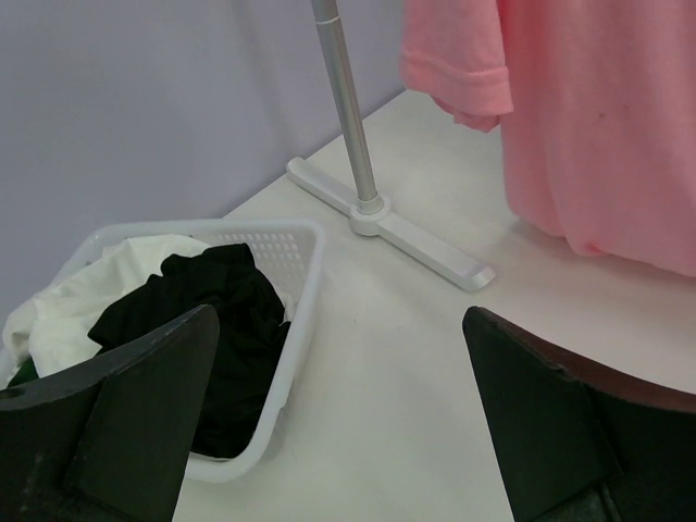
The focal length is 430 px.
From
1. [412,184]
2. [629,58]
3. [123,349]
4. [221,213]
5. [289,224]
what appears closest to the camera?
[123,349]

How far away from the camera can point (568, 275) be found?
44.6 cm

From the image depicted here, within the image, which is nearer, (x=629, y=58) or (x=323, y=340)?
(x=629, y=58)

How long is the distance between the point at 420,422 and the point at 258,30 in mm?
515

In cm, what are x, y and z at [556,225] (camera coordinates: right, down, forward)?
(19.8, -3.8, 40.3)

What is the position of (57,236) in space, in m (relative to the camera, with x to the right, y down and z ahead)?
(-0.379, -0.037, 0.543)

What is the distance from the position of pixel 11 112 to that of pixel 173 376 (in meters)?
0.502

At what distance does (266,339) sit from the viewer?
416mm

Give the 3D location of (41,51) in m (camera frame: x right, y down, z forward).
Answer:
(-0.321, -0.223, 0.438)

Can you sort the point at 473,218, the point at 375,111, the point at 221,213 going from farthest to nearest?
the point at 375,111 → the point at 221,213 → the point at 473,218

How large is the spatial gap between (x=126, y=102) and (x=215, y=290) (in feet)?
0.925

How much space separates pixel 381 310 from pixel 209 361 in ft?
1.162

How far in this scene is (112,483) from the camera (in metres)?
0.082

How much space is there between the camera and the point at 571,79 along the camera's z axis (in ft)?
0.961

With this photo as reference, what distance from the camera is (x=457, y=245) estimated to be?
51.0 centimetres

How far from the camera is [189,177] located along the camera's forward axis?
0.606m

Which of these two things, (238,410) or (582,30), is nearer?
(582,30)

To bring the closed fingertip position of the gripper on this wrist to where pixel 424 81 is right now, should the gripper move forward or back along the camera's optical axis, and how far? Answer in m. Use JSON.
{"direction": "forward", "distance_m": 0.121}

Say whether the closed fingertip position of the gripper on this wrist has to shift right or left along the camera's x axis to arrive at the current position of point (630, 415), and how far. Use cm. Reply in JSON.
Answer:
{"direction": "right", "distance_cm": 4.5}

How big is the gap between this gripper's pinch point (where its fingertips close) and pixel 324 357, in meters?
0.328

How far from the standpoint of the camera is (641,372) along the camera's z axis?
14.58 inches

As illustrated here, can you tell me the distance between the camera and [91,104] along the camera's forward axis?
0.488m

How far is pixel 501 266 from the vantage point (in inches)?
18.71

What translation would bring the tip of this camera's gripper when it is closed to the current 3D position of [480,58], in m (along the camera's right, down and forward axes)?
(0.076, -0.136, 0.089)

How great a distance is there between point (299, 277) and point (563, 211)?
0.947 ft

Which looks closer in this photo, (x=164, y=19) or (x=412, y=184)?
(x=164, y=19)

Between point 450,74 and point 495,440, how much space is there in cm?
21.2
